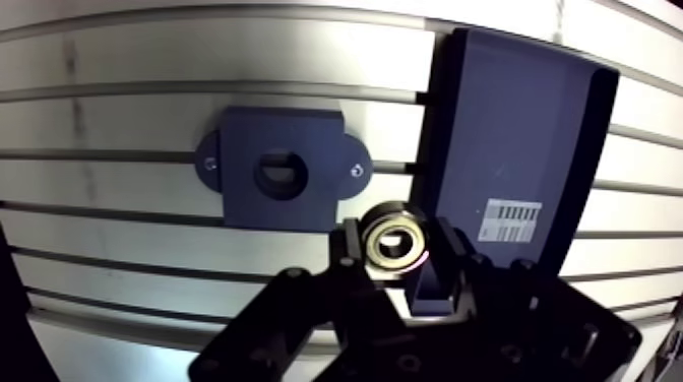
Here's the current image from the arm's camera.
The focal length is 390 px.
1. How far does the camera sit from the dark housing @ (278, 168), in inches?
10.2 in
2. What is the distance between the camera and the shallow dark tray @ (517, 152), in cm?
25.6 cm
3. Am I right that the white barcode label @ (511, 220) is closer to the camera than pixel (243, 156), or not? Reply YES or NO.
NO
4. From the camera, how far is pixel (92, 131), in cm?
24.7 cm
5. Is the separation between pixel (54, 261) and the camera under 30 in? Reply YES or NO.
YES
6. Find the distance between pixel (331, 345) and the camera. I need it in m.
0.337 m
